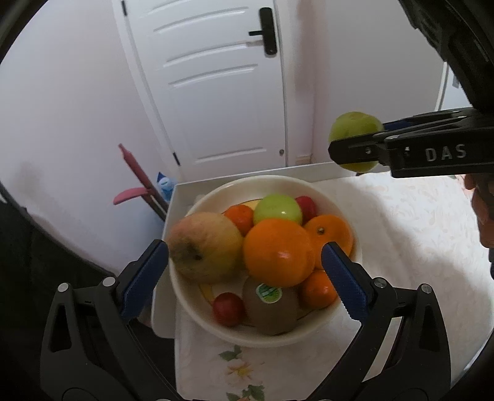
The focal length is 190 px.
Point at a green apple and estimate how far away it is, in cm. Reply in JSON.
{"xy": [275, 205], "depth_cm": 17.7}
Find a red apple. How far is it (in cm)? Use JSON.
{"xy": [309, 209], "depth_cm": 20.3}
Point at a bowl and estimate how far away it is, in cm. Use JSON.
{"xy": [244, 190], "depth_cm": 24.1}
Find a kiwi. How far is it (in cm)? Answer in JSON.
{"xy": [271, 308], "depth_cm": 12.7}
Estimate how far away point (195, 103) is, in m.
0.97
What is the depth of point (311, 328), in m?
0.12
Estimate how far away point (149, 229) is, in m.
0.88
